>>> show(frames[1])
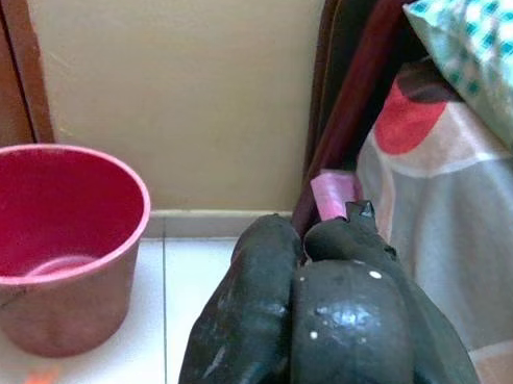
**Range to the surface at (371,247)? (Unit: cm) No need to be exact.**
7 cm

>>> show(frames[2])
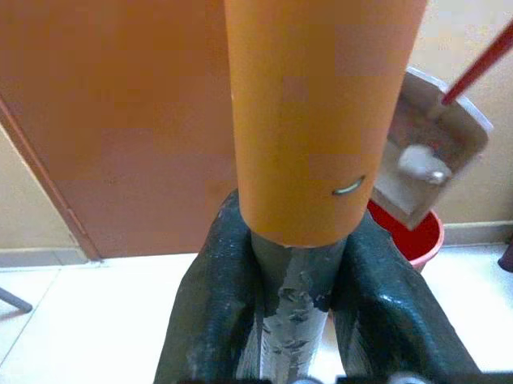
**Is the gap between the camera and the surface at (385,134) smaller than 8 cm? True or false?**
true

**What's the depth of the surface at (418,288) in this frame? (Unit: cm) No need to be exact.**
6 cm

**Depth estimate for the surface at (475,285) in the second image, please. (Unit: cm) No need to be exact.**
88 cm

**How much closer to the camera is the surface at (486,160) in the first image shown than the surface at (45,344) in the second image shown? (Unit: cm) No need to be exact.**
44 cm

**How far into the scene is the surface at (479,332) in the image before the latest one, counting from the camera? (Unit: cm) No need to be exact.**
39 cm

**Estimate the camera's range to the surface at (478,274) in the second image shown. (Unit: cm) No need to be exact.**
91 cm

